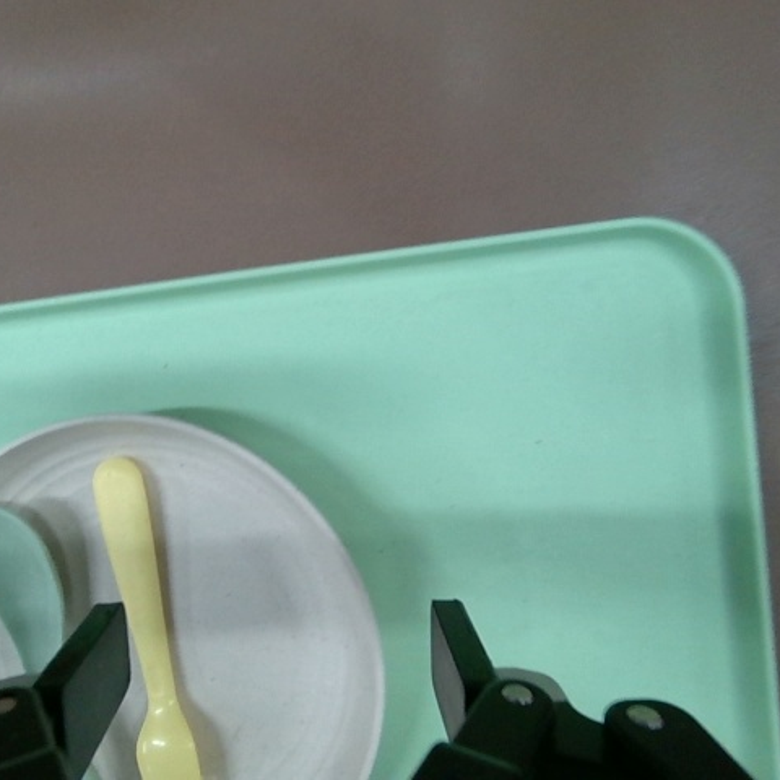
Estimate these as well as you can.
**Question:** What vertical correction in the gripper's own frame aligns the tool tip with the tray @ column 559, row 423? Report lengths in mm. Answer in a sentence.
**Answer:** The up/down move of the end effector in its own frame that lines it up with the tray @ column 559, row 423 is 39 mm up.

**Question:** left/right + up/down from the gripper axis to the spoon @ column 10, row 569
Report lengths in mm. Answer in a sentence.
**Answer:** The alignment correction needed for the spoon @ column 10, row 569 in the tool frame is 113 mm to the left and 21 mm down.

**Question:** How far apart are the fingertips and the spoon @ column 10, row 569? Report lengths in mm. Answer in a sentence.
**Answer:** The gap from the gripper tips to the spoon @ column 10, row 569 is around 143 mm.

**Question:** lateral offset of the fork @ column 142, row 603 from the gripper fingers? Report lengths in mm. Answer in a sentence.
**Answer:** Compared with the fingertips, the fork @ column 142, row 603 sits off to the side by 60 mm to the left.

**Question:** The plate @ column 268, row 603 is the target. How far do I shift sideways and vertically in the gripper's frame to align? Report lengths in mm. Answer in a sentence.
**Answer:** The in-plane displacement from the gripper axis to the plate @ column 268, row 603 amounts to 9 mm to the left and 36 mm down.

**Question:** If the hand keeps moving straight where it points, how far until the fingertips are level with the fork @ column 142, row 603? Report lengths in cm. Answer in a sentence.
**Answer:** To be level with the fork @ column 142, row 603, the gripper must still advance 8.6 cm.

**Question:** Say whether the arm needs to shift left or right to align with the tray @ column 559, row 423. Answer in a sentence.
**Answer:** To center on the tray @ column 559, row 423, the arm must translate right.

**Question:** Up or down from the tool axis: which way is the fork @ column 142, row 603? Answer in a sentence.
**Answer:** To aim directly at the fork @ column 142, row 603, the end effector must shift, in its own frame, down.

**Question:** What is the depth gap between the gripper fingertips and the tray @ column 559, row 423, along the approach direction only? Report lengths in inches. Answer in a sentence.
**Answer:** The approach-axis offset between the TCP and the tray @ column 559, row 423 is 3.0 in.

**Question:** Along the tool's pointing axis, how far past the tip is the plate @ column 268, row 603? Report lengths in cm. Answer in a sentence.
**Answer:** Projected onto the approach axis, the distance from the fingertips to the plate @ column 268, row 603 comes to 8.7 cm.

